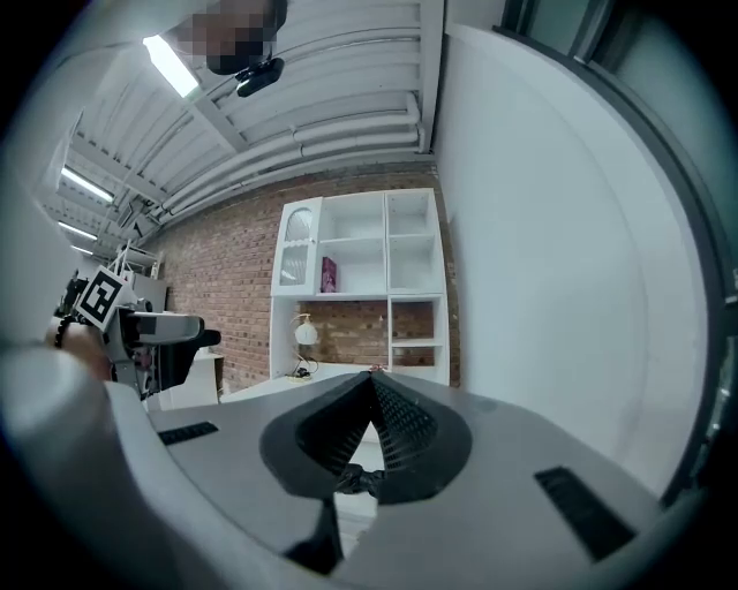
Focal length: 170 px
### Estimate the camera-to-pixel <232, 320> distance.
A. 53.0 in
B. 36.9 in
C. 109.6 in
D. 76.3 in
A

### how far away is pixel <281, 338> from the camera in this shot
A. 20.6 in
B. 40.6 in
B

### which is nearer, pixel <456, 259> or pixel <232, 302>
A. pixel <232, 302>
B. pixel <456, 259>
B

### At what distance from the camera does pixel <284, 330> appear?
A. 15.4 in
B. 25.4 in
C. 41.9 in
C

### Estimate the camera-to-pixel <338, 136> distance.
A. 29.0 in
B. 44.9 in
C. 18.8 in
B

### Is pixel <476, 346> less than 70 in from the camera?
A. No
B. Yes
B

